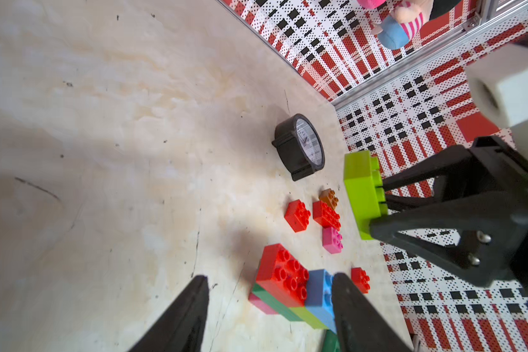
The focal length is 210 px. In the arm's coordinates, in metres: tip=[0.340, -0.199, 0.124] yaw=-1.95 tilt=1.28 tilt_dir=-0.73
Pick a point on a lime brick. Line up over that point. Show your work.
Lime brick: pixel (362, 165)
Where the gripper would land: (151, 305)
Offset right in the image ≈ 0.061 m
Offset up in the image ≈ 0.078 m
Image right, in the arm's axes = (cos(yaw), sin(yaw)) = (cos(-1.95), sin(-1.95)) = (-0.370, -0.929)
Image up, in the arm's axes = (-sin(yaw), cos(yaw)) = (0.929, -0.370)
Move = offset right × image right + offset up × image up = 0.061 × (-0.370, -0.929) + 0.078 × (0.929, -0.370) = (0.050, -0.086) m
New position = tip + move = (0.340, -0.199) + (0.050, -0.086) = (0.390, -0.285) m
Distance to move = √(0.050² + (-0.086)²) = 0.099 m
Lined up to begin with (within 0.02 m)? 0.099 ≥ 0.02, so no
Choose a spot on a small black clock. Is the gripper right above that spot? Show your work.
Small black clock: pixel (296, 142)
Where the gripper would land: (151, 305)
Offset right in the image ≈ 0.142 m
Offset up in the image ≈ 0.217 m
Image right, in the arm's axes = (cos(yaw), sin(yaw)) = (cos(-1.95), sin(-1.95)) = (-0.370, -0.929)
Image up, in the arm's axes = (-sin(yaw), cos(yaw)) = (0.929, -0.370)
Move = offset right × image right + offset up × image up = 0.142 × (-0.370, -0.929) + 0.217 × (0.929, -0.370) = (0.149, -0.212) m
New position = tip + move = (0.340, -0.199) + (0.149, -0.212) = (0.489, -0.411) m
Distance to move = √(0.149² + (-0.212)²) = 0.259 m
Lined up (within 0.02 m)? 0.259 ≥ 0.02, so no
